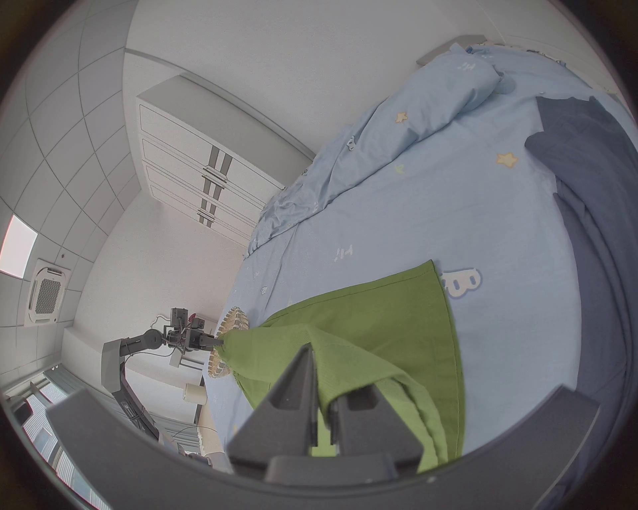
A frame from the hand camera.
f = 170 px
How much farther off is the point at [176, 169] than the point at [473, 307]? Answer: approximately 114 centimetres
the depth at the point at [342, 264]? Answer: approximately 35 centimetres
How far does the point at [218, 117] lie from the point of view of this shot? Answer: approximately 102 centimetres
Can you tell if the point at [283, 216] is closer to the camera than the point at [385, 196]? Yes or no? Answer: no
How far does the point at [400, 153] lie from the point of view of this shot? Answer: approximately 36 centimetres
